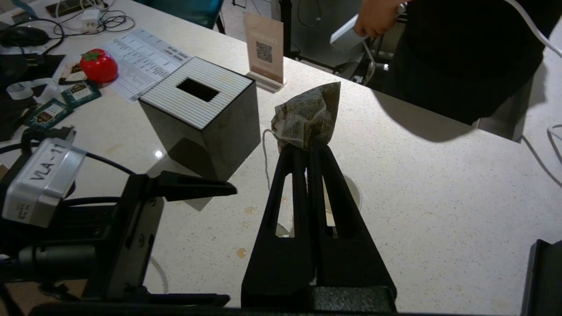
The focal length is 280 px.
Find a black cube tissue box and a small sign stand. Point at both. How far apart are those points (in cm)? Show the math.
Black cube tissue box: at (199, 105), depth ≈ 42.0 cm
Small sign stand: at (264, 29), depth ≈ 57.0 cm
Gap across the image ≈ 20.4 cm
Depth gap = 57.0 − 42.0 = 15.0 cm
Total distance = √(gap across the image² + depth gap²) = √(20.4² + 15.0²) = 25.3 cm
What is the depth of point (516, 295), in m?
0.388
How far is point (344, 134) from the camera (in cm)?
57.5
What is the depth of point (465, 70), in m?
0.567
